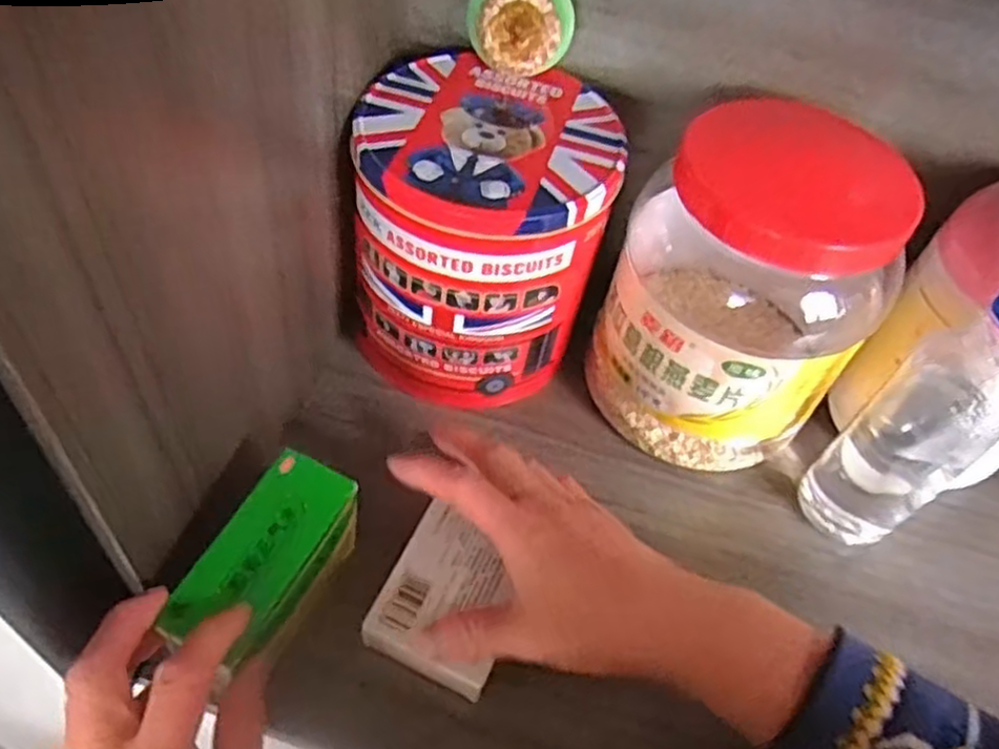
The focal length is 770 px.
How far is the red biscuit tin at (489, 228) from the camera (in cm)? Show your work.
Opposite edges: (469, 49), (471, 409)
Real span ≈ 22.0 cm
Span in pixels = √((471 - 469)² + (409 - 49)²) = 360 px
Distance = focal length · real span / span in pixels = 770 · 22.0 / 360 = 47.1 cm
